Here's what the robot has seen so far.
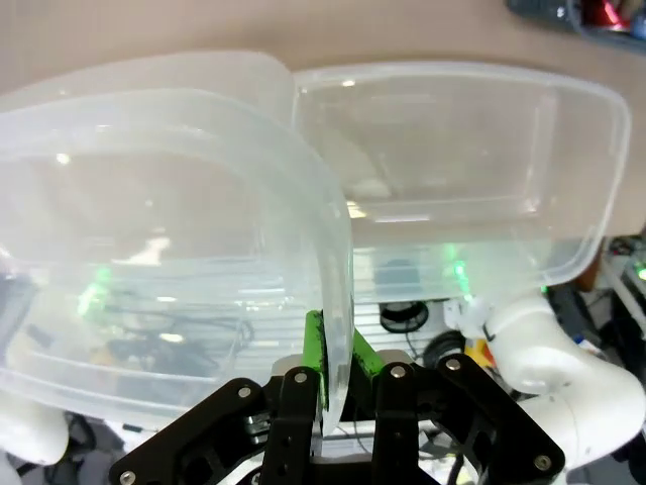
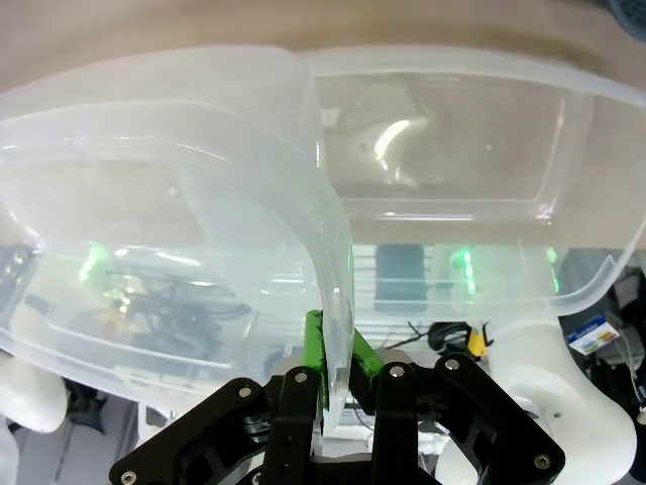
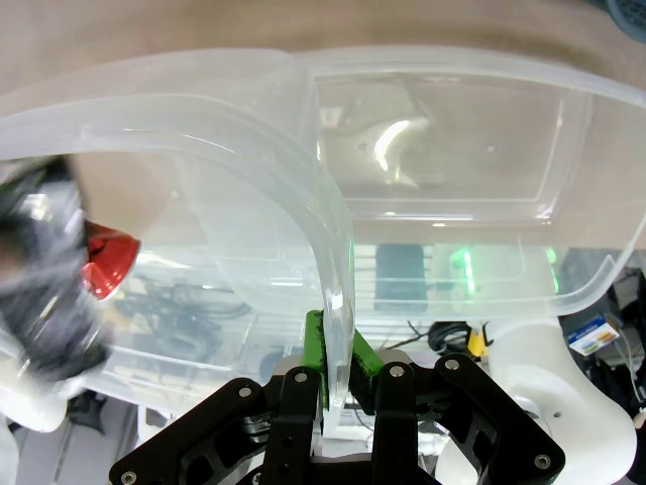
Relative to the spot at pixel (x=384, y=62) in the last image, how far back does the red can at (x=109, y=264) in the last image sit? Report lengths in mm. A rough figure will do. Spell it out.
fifty-two millimetres
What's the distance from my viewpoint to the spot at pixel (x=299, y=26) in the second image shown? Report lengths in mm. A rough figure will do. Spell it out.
two hundred twenty-seven millimetres
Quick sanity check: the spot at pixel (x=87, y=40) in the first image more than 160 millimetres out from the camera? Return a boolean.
true
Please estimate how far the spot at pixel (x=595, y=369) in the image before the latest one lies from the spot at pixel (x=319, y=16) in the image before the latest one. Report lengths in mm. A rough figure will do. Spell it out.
two thousand five hundred sixty-two millimetres
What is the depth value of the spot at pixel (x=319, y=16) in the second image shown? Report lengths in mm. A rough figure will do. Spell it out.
two hundred twenty millimetres
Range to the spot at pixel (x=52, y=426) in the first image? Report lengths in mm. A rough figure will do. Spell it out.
four hundred four millimetres
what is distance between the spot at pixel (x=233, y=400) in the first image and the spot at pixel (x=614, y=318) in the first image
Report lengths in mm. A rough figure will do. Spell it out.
two thousand five hundred sixty-nine millimetres
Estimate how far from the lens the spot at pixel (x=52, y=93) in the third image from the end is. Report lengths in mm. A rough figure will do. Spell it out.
two hundred ninety-eight millimetres
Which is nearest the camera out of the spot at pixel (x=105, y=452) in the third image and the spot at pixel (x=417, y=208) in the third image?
the spot at pixel (x=417, y=208) in the third image
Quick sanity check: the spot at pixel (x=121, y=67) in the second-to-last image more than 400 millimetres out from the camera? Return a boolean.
false
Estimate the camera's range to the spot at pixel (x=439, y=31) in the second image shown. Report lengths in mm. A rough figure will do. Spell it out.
two hundred seventeen millimetres
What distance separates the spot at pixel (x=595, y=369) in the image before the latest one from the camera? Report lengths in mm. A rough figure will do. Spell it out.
one thousand eight hundred twenty-four millimetres
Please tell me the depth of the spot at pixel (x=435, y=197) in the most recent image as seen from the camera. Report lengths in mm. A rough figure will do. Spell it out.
three hundred twenty-five millimetres
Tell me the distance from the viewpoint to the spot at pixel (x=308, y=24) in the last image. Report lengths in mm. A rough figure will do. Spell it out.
two hundred twenty-six millimetres
